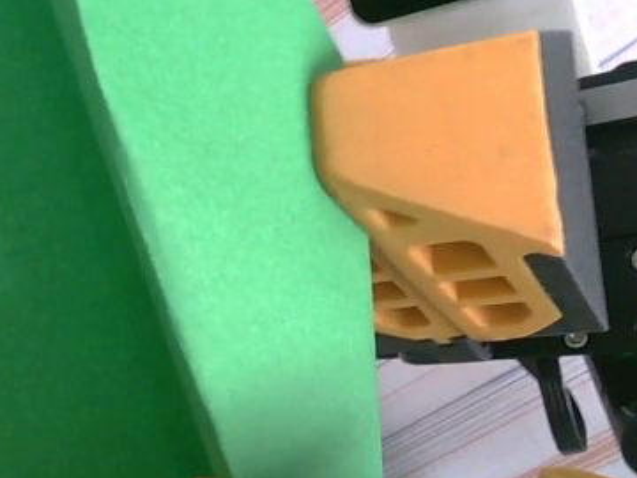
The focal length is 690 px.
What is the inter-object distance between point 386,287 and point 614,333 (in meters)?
0.057

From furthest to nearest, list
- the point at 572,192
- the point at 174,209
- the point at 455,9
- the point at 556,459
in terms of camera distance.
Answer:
the point at 556,459 → the point at 455,9 → the point at 572,192 → the point at 174,209

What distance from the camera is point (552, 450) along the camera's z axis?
27.66 inches

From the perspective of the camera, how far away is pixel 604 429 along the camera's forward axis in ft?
2.185

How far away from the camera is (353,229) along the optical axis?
0.099 meters

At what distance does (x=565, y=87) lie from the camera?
108 millimetres

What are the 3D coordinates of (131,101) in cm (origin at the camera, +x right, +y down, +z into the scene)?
(-1.9, -1.4, 7.3)

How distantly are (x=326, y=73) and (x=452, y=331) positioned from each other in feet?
0.192

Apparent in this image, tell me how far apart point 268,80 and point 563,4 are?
0.112 metres

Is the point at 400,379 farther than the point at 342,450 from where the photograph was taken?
Yes

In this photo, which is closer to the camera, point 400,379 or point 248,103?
point 248,103

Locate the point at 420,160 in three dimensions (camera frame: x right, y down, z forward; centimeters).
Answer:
(1.4, -1.0, 9.1)

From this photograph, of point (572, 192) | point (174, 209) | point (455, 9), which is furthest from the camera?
point (455, 9)

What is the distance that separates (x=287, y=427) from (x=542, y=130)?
5.3 cm

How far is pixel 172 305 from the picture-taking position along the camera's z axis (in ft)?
0.250

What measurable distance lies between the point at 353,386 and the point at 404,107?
0.039 m

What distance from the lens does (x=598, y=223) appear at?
14.5cm

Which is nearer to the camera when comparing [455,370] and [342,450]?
[342,450]

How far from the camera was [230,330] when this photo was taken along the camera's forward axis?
81 mm

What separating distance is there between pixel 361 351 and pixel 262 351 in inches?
0.77

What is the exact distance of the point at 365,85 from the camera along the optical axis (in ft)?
0.299

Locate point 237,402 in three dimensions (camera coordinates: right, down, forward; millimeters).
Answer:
(-9, 19, 82)

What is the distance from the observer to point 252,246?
0.276ft
